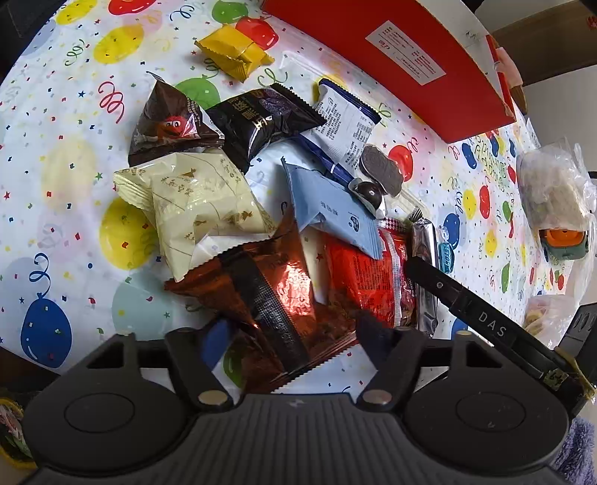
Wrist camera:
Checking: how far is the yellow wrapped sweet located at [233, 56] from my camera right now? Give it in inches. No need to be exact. I'd estimate 7 inches.
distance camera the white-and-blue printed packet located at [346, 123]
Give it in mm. It's about 211 millimetres away.
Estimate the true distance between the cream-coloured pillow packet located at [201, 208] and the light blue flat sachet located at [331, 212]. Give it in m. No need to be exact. Just about 0.08 metres.
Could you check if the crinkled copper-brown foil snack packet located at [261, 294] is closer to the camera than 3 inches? no
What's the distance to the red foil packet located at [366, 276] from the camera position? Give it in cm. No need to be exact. About 19 centimetres.
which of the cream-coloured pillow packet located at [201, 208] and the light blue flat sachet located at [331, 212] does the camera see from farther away The light blue flat sachet is deeper.
